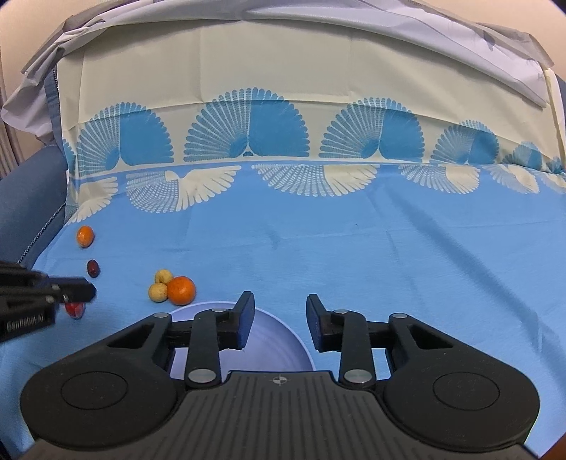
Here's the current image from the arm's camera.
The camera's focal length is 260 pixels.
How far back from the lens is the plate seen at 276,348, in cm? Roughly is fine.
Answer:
Roughly 26 centimetres
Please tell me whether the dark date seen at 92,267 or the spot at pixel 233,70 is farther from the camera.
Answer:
The spot at pixel 233,70
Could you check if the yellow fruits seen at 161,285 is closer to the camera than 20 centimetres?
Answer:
Nope
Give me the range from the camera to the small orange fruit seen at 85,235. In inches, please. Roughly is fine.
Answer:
Roughly 16 inches
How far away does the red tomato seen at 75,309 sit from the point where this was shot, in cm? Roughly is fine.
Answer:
Roughly 28 centimetres
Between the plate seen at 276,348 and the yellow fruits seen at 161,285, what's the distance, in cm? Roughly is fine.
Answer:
Roughly 18 centimetres
